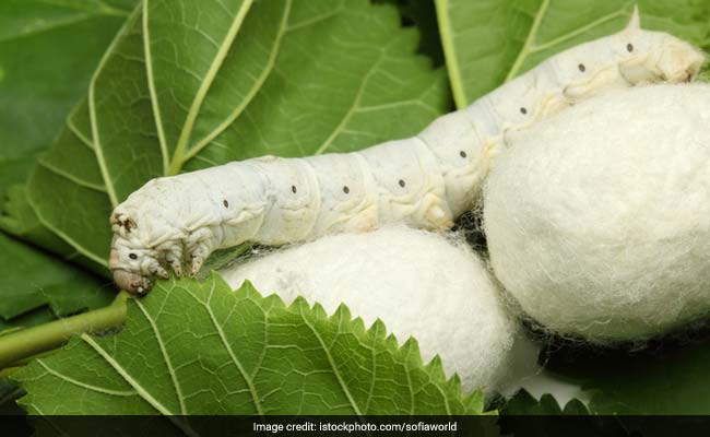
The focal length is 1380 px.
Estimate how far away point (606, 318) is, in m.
0.140
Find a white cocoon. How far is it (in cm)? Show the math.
Pixel: (400, 294)
Endpoints: (229, 268), (516, 333)
Apparent size = √((516 - 229)² + (333 - 268)²) = 294 px
Physical size ≈ 3.0 cm
Depth = focal length × physical size / apparent size = 1380 × 3.0 / 294 = 14.1 cm
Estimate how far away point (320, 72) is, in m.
0.176
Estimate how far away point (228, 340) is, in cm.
13.4
